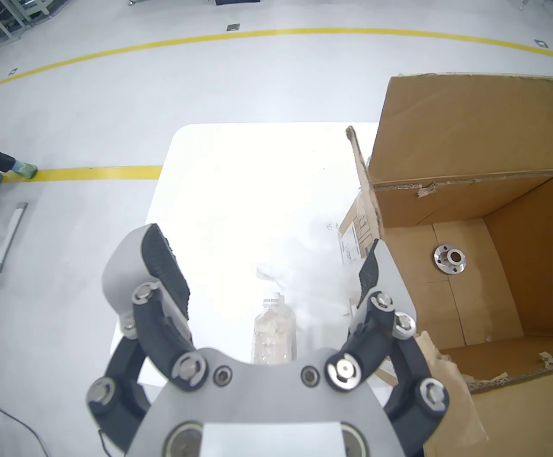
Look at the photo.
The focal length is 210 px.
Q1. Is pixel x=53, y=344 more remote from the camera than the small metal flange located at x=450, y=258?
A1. Yes.

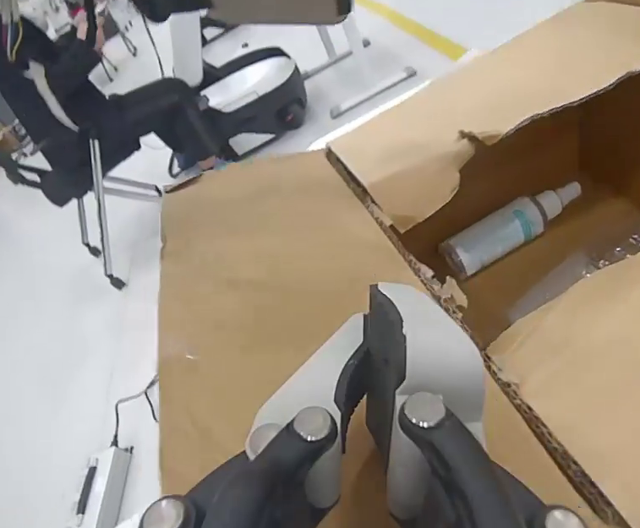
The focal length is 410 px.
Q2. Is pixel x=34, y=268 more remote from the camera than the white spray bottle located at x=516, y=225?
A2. Yes.

